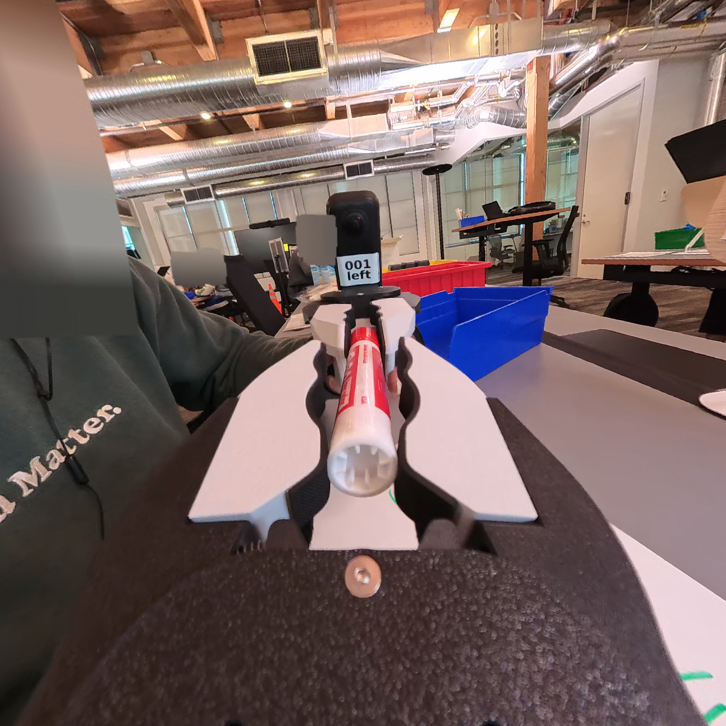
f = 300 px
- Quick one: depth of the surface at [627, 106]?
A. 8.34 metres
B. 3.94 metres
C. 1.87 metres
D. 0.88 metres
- B
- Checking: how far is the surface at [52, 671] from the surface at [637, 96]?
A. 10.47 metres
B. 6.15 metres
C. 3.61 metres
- B
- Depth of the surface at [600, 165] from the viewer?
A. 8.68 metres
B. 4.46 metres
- B
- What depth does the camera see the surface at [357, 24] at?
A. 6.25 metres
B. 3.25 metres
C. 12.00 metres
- B
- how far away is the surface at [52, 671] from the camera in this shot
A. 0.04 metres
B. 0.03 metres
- A
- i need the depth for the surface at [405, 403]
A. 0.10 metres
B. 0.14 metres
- A
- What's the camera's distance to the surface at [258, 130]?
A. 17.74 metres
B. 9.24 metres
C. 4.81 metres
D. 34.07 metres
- C
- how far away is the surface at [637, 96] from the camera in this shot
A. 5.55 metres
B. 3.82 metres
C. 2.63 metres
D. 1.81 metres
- B
